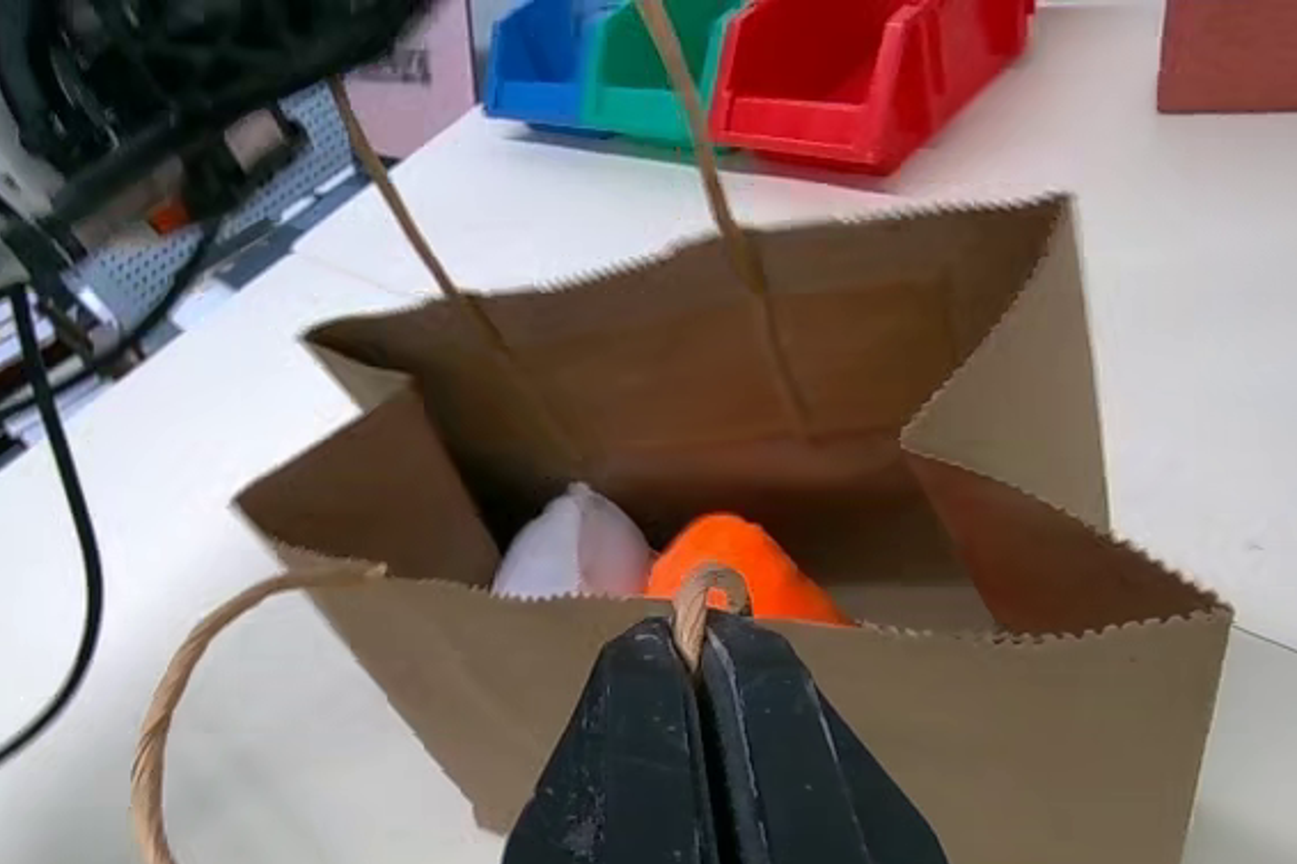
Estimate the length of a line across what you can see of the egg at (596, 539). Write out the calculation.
Physical size ≈ 4.4 cm
Endpoints: (514, 539), (645, 539)
Size in pixels = 645 − 514 = 131 px
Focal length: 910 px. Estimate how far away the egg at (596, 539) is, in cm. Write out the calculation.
Distance from the camera = focal length × physical size / size in pixels = 910 × 4.4 / 131 = 30.6 cm
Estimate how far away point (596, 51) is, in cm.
58.7
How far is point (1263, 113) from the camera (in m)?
0.42
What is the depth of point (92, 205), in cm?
18.6
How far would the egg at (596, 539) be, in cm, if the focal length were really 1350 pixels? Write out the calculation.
Distance from the camera = focal length × physical size / size in pixels = 1350 × 4.4 / 131 = 45.3 cm
